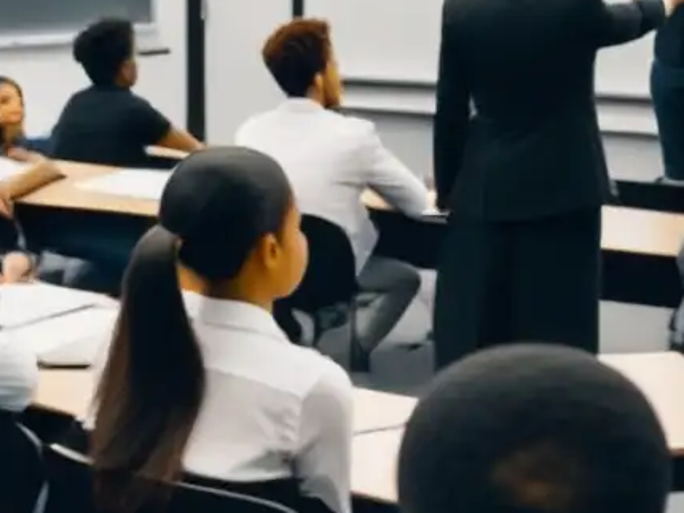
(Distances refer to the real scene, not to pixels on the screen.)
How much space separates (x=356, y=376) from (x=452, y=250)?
1.25 meters

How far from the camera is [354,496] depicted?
2.32m

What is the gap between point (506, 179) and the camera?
369 cm

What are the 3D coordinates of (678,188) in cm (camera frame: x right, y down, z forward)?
(102, -21, 477)

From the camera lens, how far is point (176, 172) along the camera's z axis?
7.37 ft

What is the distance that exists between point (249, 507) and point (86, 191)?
292 cm

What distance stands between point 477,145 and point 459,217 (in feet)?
0.64

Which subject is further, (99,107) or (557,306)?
(99,107)

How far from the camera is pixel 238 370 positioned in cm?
214

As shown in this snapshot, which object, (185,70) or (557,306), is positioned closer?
(557,306)

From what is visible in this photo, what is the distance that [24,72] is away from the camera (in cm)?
737

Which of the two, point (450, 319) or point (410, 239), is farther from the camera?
point (410, 239)

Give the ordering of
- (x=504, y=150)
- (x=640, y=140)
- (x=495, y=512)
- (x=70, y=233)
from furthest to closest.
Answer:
(x=640, y=140) > (x=70, y=233) > (x=504, y=150) > (x=495, y=512)

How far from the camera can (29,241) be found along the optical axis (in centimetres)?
484

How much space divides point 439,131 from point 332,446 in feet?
5.80

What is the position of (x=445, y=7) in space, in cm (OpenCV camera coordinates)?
(24, -59, 370)

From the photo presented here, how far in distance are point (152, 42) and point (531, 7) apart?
4.83m

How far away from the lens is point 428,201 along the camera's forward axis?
4.49m

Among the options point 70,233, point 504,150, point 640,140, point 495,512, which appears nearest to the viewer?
point 495,512

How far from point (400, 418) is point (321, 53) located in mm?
1960

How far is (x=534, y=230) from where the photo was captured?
3.74 meters

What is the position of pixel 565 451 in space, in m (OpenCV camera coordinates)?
(0.13, 0.12, 0.95)

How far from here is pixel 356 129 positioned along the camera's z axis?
14.3 feet
